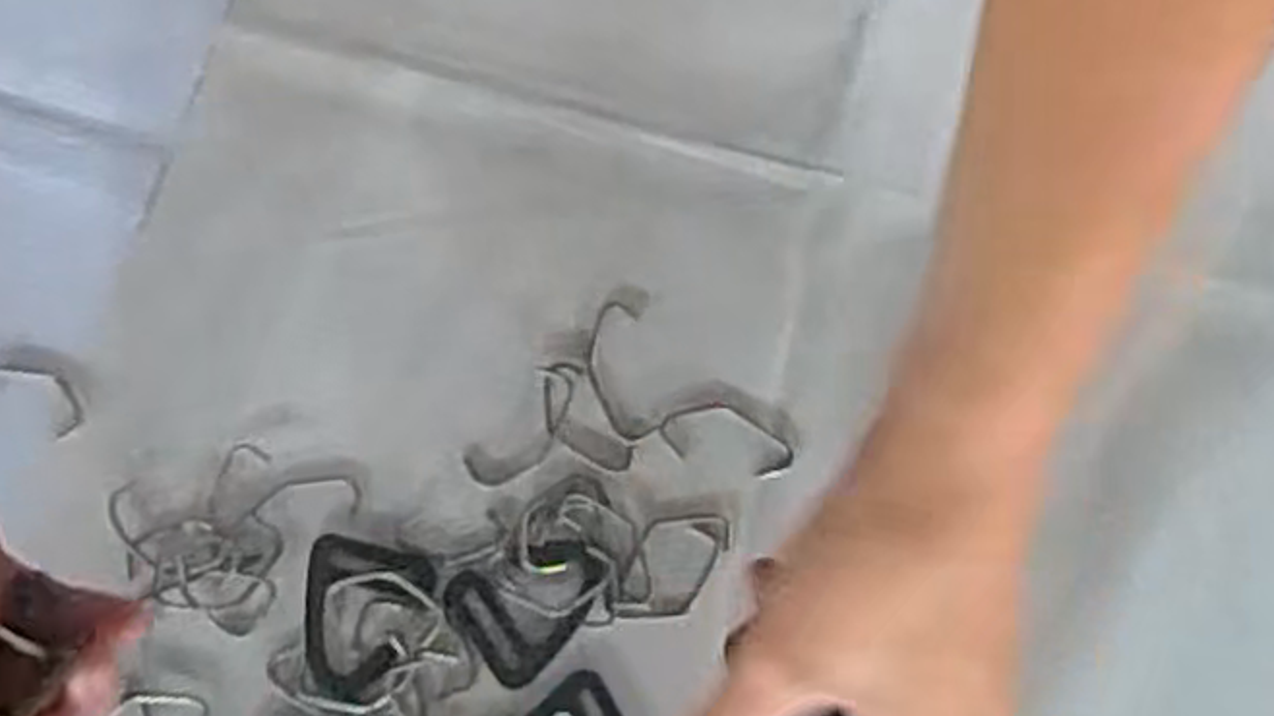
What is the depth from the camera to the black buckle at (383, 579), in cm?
38.0
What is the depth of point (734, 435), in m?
0.392
